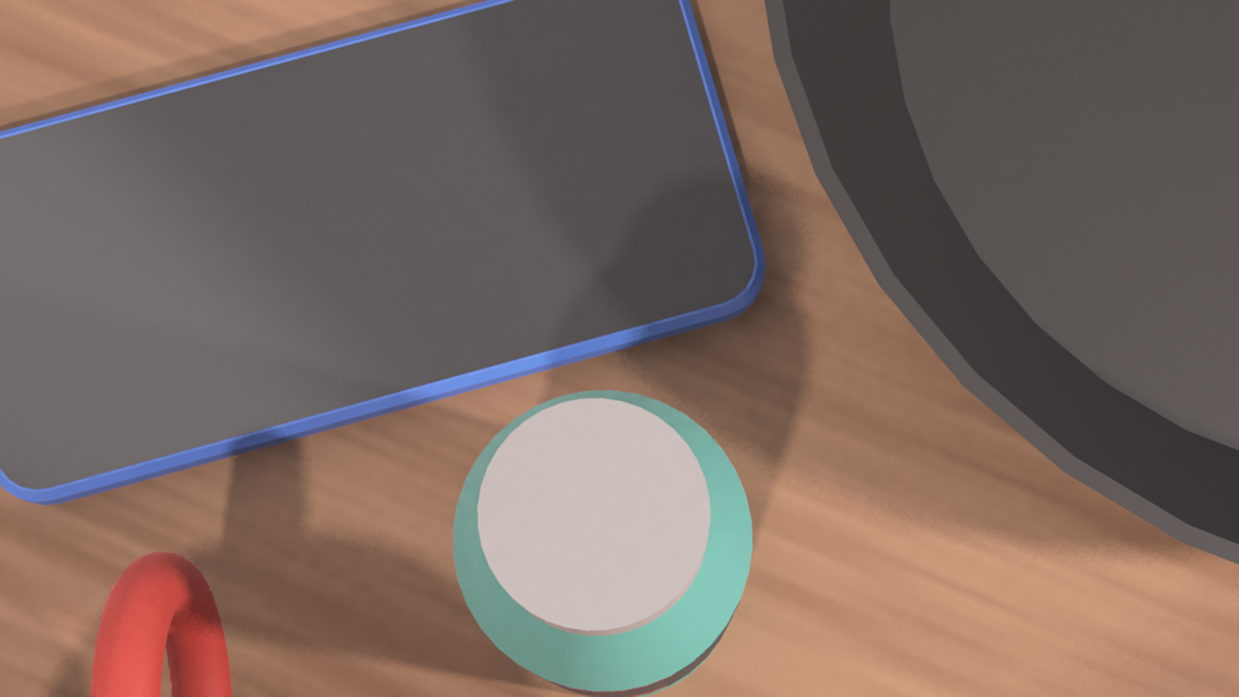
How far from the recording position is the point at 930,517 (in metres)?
0.360

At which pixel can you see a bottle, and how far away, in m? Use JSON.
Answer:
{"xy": [604, 543], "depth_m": 0.256}

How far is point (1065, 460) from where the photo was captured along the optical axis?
31.6 cm

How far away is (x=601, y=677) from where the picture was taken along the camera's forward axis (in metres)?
0.281

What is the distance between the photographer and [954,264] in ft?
1.149

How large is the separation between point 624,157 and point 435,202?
3.5cm

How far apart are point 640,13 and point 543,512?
0.464 feet

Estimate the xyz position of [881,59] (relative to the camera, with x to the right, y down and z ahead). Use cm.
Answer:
(4.8, -5.3, 36.5)

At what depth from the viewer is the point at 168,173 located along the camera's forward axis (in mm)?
367

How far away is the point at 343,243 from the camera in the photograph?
0.364m

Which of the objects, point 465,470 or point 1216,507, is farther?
point 465,470

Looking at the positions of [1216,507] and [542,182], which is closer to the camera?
[1216,507]

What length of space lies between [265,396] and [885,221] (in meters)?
0.115

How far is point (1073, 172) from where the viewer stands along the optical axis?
1.204ft

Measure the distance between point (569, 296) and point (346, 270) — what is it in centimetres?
4.1

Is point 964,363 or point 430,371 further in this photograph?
point 430,371

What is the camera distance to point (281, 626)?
0.359m

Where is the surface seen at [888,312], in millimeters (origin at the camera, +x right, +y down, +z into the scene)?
(49, -7, 367)
